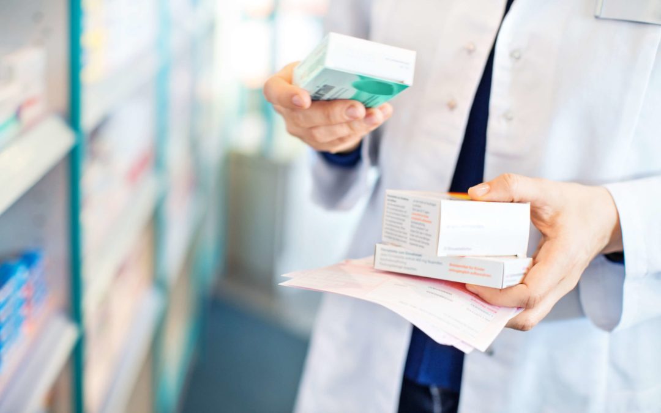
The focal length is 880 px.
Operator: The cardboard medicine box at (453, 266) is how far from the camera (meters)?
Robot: 0.649 m
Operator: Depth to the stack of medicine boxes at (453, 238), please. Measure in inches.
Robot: 25.1 in
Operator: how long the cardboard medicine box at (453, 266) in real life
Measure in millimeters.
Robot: 111 mm
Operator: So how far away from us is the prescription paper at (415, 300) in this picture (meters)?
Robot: 0.637 m
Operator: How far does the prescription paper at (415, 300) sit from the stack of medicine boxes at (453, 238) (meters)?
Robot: 0.053 m
